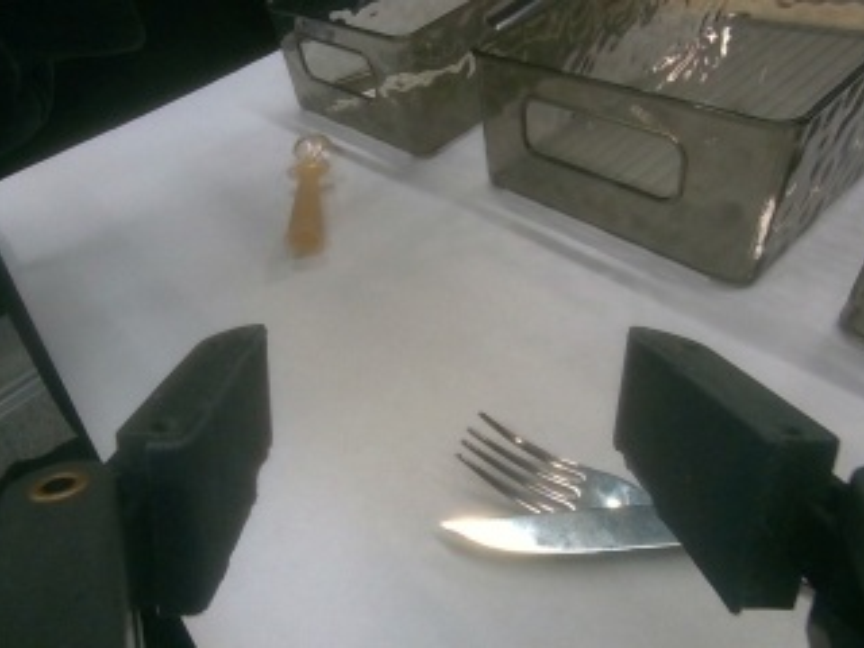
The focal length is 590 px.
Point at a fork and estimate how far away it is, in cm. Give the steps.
Location: (544, 481)
Edges: (538, 511), (564, 457)
Apparent size = √((564 − 538)² + (511 − 457)²) = 60 px
Real size ≈ 2.2 cm
Distance = focal length × real size ÷ apparent size = 590 × 2.2 ÷ 60 = 21.6 cm
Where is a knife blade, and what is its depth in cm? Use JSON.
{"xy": [584, 533], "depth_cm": 18.6}
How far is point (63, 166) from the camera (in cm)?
46.5
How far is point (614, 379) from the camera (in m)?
0.229
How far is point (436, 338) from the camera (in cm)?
26.3
